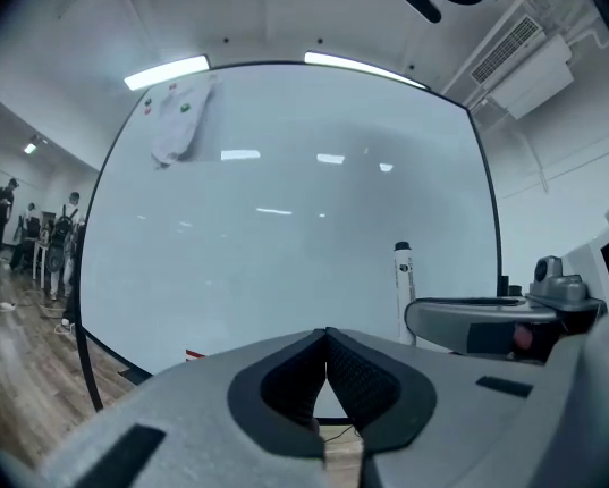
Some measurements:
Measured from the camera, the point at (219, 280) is 29 centimetres away.
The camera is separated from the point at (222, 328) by 28 centimetres.
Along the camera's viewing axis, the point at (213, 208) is 31 centimetres out.
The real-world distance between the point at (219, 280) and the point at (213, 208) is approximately 14 centimetres.
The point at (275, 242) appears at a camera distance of 30 centimetres.
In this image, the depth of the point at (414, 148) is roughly 32 centimetres.
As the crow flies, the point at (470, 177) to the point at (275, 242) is 49 centimetres.
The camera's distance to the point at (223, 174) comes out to 32 centimetres.
